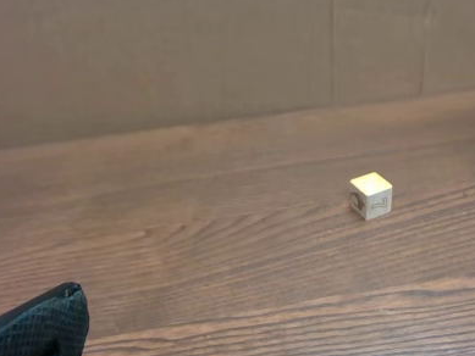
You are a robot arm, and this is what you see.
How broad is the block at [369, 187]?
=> 3.9 centimetres
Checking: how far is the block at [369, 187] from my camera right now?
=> 37.7 centimetres
